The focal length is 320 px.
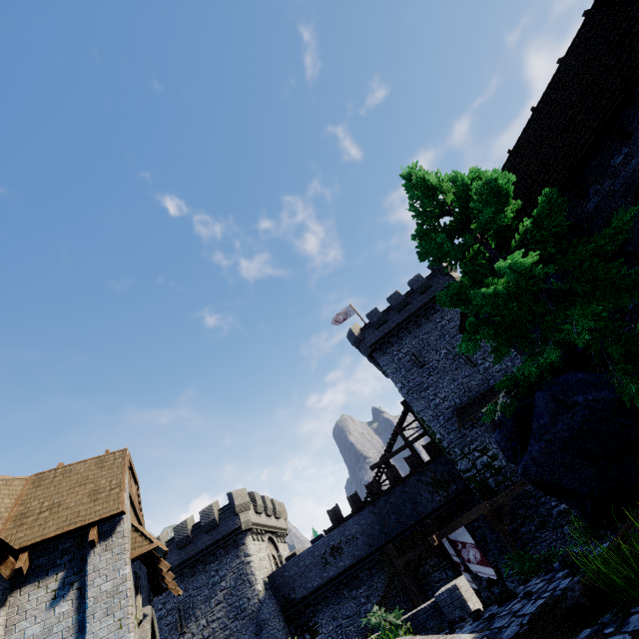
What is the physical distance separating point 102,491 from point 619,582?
12818 mm

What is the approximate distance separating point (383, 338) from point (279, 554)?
2321cm

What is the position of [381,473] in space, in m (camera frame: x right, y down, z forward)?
(5.72, 14.13, 29.27)

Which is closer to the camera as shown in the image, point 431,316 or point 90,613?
point 90,613

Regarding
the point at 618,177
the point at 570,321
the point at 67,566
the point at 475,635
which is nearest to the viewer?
the point at 475,635

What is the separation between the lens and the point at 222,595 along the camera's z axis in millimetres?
24844

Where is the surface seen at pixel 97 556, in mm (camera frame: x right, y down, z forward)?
(-6214, 6633, 8938)

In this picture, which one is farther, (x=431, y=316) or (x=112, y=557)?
(x=431, y=316)

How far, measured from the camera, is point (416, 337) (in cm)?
2833

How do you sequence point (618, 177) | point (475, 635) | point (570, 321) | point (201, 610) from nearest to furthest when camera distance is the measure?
1. point (475, 635)
2. point (570, 321)
3. point (618, 177)
4. point (201, 610)

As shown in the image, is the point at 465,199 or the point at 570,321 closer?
the point at 570,321

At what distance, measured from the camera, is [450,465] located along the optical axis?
24.8 m

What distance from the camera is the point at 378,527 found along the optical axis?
81.0 feet

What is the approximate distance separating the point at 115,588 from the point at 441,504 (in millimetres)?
22087

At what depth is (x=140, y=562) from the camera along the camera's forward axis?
11.5 metres

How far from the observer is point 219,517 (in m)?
27.7

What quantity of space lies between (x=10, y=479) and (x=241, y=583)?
21126 mm

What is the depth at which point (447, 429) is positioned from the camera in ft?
78.9

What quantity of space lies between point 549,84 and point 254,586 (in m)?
33.9

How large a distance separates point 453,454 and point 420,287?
46.5ft

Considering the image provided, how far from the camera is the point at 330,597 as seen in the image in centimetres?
2417

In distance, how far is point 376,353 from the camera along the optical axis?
29469mm

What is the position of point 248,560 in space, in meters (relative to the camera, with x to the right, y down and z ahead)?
(-5.75, 19.43, 25.75)
